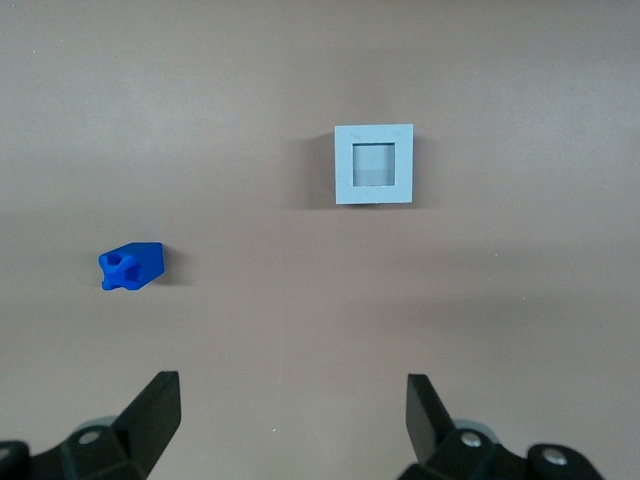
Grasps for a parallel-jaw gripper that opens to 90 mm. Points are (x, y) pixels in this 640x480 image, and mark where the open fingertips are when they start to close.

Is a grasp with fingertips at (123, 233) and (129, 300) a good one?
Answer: Yes

